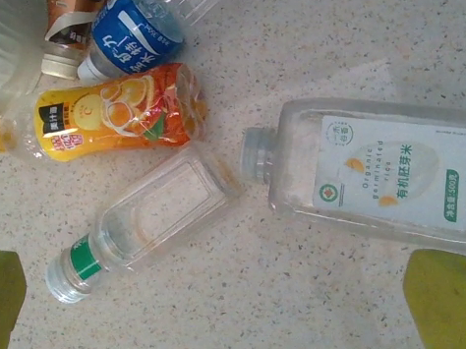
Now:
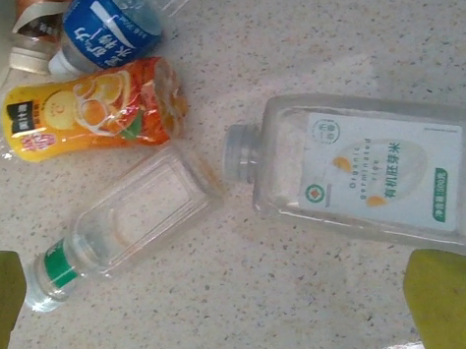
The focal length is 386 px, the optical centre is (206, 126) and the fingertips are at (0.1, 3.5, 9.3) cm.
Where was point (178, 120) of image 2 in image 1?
[198, 123]
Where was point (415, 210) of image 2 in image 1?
[426, 210]
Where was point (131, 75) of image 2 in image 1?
[154, 79]
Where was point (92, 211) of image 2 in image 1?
[115, 209]
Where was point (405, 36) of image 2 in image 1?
[419, 44]
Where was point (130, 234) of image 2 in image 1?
[151, 231]
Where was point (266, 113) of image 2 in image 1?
[282, 116]
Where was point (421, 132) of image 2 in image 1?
[433, 134]
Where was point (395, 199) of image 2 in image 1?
[407, 199]
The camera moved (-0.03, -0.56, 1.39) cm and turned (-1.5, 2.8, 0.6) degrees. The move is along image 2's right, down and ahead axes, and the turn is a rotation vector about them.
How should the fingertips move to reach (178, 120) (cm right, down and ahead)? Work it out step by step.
Same point in image 1: (198, 123)
Lens distortion: small
Corrected for the turn = (198, 123) rotated by (1.5, -2.8, -0.6) degrees = (179, 113)
Shift in y = 113 - 120 = -7 px, too small to triangulate
Depth by eye: about 28.7 cm
Right of the camera = (x - centre x) * depth / focal length = (178 - 206) * 28.7 / 386 = -2.1 cm
Down from the camera = (y - centre y) * depth / focal length = (120 - 126) * 28.7 / 386 = -0.4 cm
Offset = (right, down, depth) - fingertips = (-2.1, -0.4, 28.7) - (0.1, 3.5, 9.3) = (-2.2, -3.9, 19.4) cm
Would the fingertips close on that exact spot? no
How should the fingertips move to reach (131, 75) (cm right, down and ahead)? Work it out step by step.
Same point in image 1: (154, 79)
Lens distortion: small
Corrected for the turn = (154, 79) rotated by (1.5, -2.8, -0.6) degrees = (134, 69)
Shift in y = 69 - 75 = -6 px, too small to triangulate
Depth by eye: about 26.2 cm
Right of the camera = (x - centre x) * depth / focal length = (131 - 206) * 26.2 / 386 = -5.1 cm
Down from the camera = (y - centre y) * depth / focal length = (75 - 126) * 26.2 / 386 = -3.5 cm
Offset = (right, down, depth) - fingertips = (-5.1, -3.5, 26.2) - (0.1, 3.5, 9.3) = (-5.2, -7.0, 16.9) cm
Would the fingertips close on that exact spot? no
